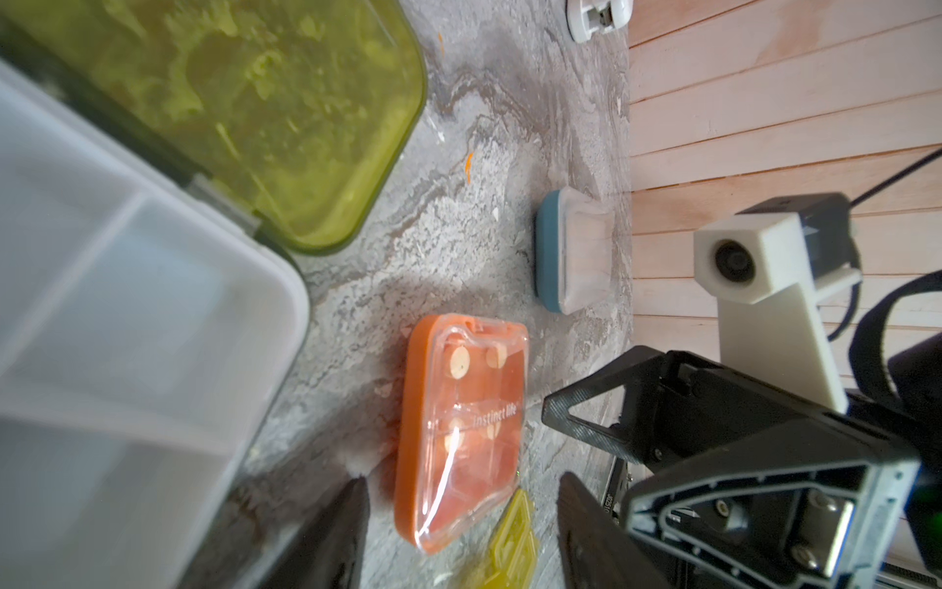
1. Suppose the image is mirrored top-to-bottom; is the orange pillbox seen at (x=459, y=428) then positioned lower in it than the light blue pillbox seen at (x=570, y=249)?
no
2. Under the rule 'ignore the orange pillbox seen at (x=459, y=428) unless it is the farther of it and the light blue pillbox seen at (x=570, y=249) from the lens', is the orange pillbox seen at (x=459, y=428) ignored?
yes
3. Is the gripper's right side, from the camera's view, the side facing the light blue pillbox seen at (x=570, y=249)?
yes
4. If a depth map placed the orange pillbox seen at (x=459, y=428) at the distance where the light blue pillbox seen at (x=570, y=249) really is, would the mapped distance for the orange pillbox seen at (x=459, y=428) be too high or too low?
too high
